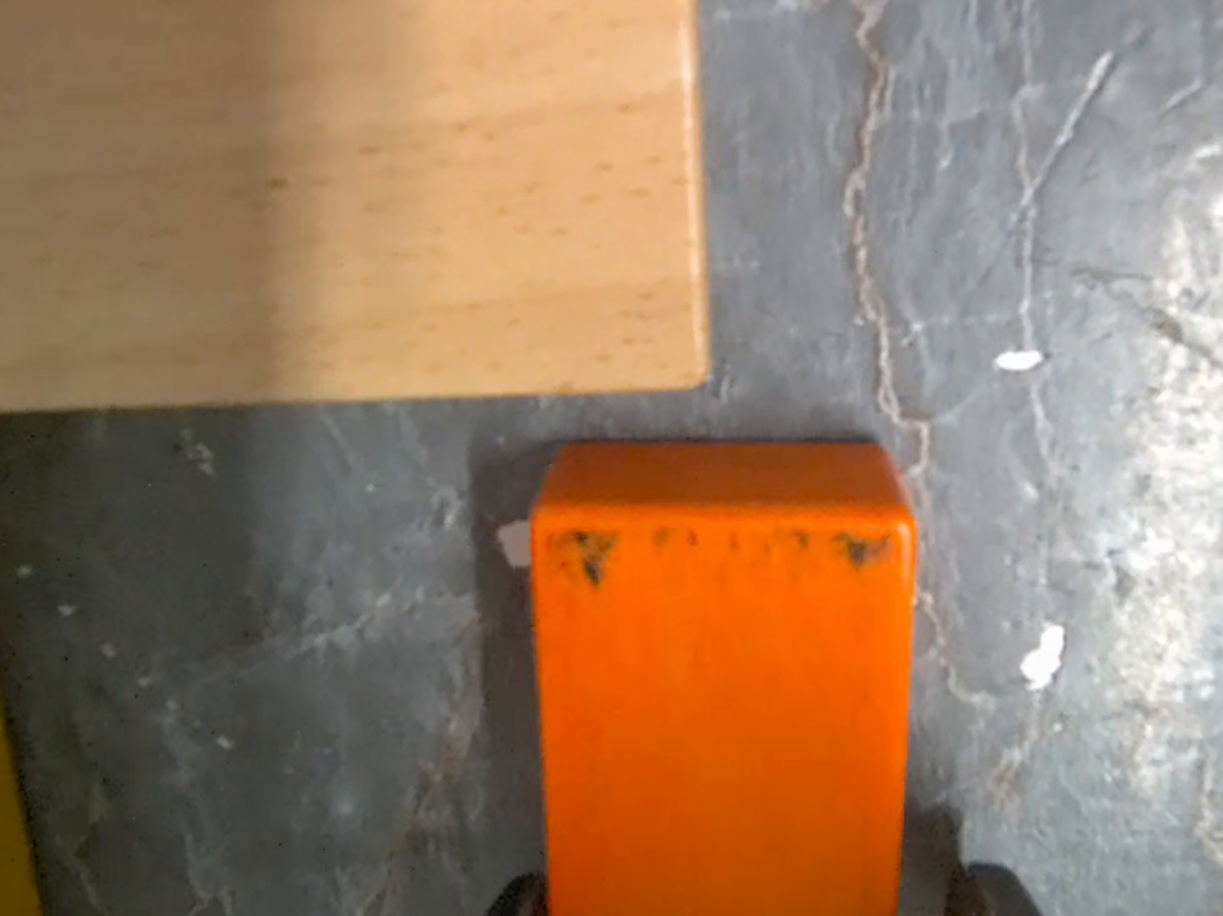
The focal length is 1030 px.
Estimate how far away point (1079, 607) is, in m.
0.093
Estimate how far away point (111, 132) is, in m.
0.067
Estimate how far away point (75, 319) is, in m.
0.070
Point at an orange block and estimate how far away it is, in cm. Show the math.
Pixel: (724, 561)
Opposite edges: (549, 883), (895, 883)
Span in the image = 895 - 549 = 346 px
True span ~ 2.7 cm
Distance = focal length * true span / span in the image = 1030 * 2.7 / 346 = 8.0 cm
